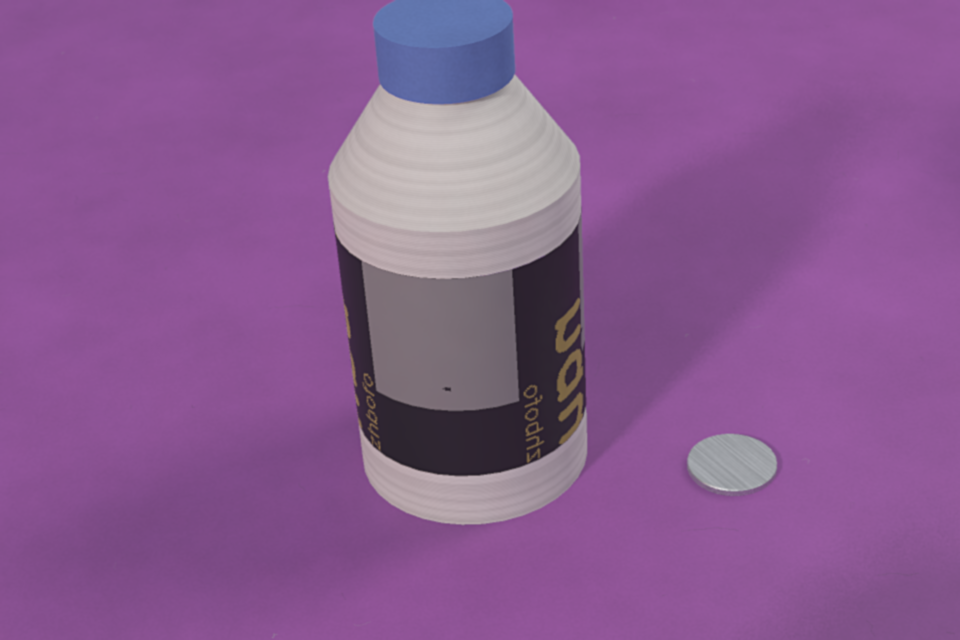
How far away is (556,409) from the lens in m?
0.387

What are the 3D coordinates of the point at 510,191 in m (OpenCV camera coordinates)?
(0.007, -0.027, 0.351)

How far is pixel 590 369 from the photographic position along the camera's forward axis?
0.444 metres

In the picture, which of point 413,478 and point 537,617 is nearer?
point 537,617

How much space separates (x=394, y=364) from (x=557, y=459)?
4.9cm

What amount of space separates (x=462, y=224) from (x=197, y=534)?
0.356ft

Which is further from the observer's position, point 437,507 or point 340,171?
point 437,507

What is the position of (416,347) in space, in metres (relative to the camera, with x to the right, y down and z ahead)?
(-0.014, 0.006, 0.368)

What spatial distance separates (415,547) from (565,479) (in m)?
0.041

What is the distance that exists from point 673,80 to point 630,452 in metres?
0.209

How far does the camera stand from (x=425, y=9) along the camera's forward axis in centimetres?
35.6

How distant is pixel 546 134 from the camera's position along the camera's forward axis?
1.185ft

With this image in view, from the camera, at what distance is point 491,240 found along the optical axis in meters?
0.352

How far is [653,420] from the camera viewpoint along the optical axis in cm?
42.4

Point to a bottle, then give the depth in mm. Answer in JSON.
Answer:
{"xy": [461, 272], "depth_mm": 355}

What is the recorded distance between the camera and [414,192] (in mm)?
350

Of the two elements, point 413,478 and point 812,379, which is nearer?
point 413,478

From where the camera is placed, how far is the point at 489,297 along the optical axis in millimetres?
359
